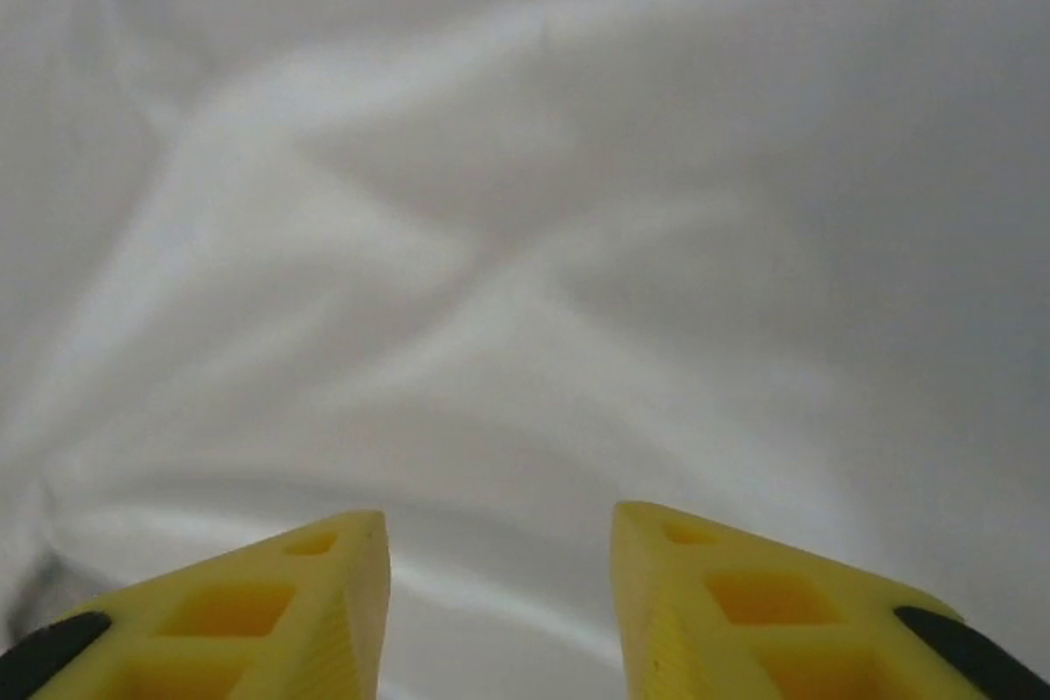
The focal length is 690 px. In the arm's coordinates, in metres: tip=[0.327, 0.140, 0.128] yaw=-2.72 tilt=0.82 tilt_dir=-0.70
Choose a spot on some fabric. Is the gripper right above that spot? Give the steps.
Fabric: pixel (483, 200)
Going straight down, the gripper lands at: (666, 504)
Error right in the picture: about -0.052 m
Error up in the picture: about 0.099 m
Picture right, in the arm's axes = (cos(yaw), sin(yaw)) = (cos(-2.72), sin(-2.72)) = (-0.912, -0.409)
Picture up, in the arm's axes = (-sin(yaw), cos(yaw)) = (0.409, -0.912)
Move = error right * picture right + error up * picture up = -0.052 * (-0.912, -0.409) + 0.099 * (0.409, -0.912) = (0.088, -0.069) m
Goal = tip + move = (0.327, 0.140) + (0.088, -0.069) = (0.415, 0.071) m
Distance to move = sqrt(0.088^2 + (-0.069)^2) = 0.112 m
Lined up (within 0.02 m)? 0.112 >= 0.02, so no
